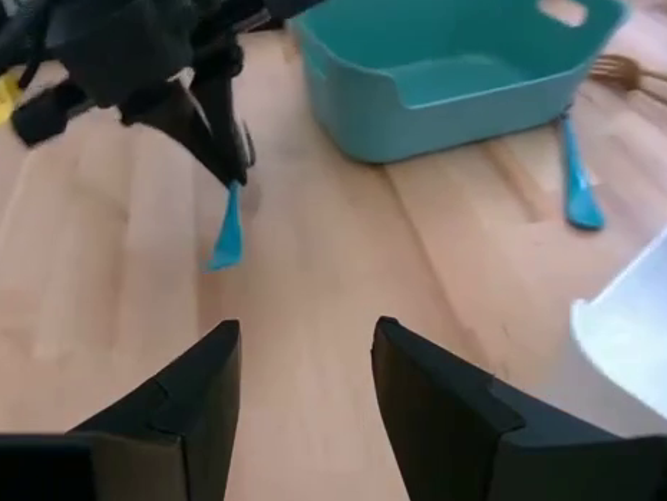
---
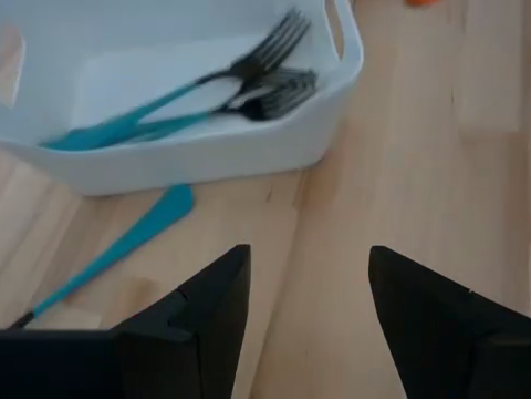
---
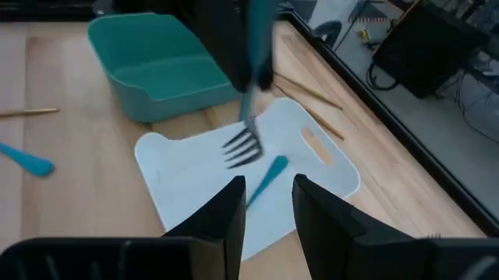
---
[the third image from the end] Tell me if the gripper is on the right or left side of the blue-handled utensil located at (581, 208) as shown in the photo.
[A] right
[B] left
[B]

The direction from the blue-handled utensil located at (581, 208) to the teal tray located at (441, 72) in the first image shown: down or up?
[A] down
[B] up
[B]

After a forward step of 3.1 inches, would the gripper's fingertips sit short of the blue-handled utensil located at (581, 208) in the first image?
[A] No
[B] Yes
[B]

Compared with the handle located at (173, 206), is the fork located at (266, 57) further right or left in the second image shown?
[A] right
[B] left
[A]

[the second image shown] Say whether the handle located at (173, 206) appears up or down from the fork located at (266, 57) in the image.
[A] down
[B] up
[A]

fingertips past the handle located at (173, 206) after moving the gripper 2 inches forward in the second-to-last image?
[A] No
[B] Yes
[A]

